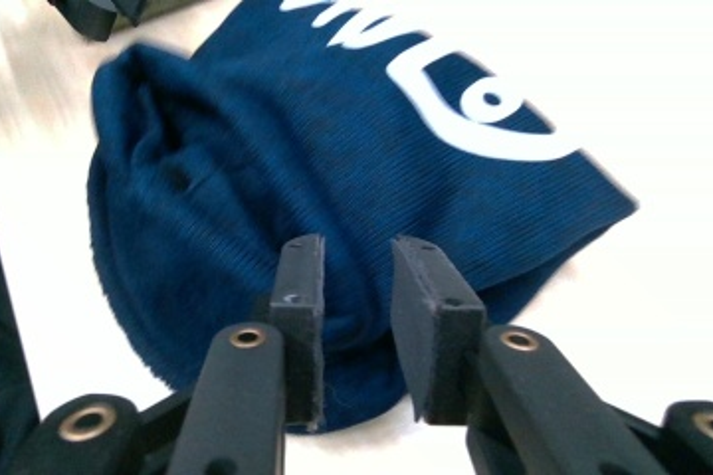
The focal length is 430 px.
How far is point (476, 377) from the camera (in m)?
0.067
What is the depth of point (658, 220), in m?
0.190
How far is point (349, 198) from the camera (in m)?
0.128
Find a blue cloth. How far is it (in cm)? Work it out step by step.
Location: (357, 141)
Endpoints: (133, 345), (463, 54)
Size in the image = √((463 − 133)² + (345 − 54)²) = 440 px
Real size ≈ 17.3 cm
Distance = focal length × real size ÷ size in the image = 430 × 17.3 ÷ 440 = 16.9 cm
